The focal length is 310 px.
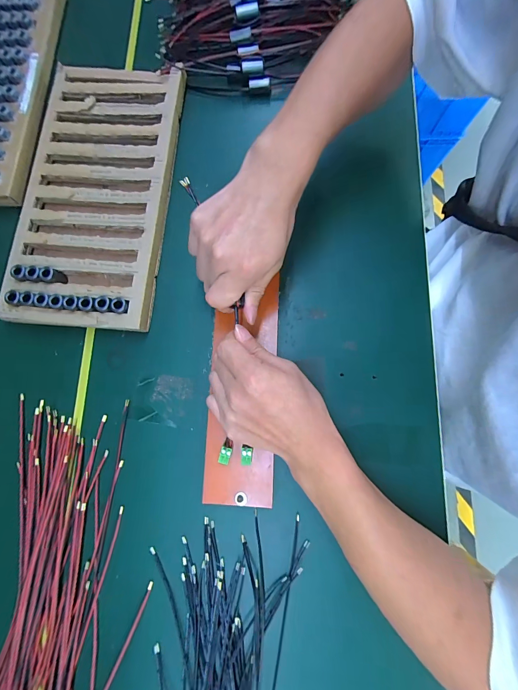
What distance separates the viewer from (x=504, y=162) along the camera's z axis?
0.869 ft

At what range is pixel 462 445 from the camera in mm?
296

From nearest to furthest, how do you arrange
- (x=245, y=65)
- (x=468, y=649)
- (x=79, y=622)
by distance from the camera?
(x=468, y=649)
(x=79, y=622)
(x=245, y=65)

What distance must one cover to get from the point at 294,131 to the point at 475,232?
21.3cm

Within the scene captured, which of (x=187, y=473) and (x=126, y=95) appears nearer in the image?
(x=187, y=473)

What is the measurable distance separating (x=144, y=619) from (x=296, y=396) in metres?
0.272

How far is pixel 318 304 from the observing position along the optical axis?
0.358 meters

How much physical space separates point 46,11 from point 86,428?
1.980 feet

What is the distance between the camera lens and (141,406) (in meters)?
0.345

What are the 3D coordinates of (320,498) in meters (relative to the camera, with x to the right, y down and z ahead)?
(0.053, 0.132, 0.272)

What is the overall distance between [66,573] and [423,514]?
1.182ft

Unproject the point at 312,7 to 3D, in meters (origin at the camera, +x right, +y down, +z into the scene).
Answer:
(0.068, -0.438, 0.390)

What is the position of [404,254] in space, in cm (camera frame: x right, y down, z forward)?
(17.6, -11.1, 37.7)

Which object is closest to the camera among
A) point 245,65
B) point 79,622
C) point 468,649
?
point 468,649

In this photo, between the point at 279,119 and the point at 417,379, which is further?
the point at 417,379

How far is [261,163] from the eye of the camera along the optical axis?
0.263m

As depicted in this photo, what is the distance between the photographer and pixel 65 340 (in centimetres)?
36.6

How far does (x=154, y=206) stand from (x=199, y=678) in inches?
19.19

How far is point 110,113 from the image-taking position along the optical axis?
0.393 metres

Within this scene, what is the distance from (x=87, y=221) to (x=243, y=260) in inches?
9.37

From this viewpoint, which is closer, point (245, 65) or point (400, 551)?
point (400, 551)

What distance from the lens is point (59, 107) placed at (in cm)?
39.3

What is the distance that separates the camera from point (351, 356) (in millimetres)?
347
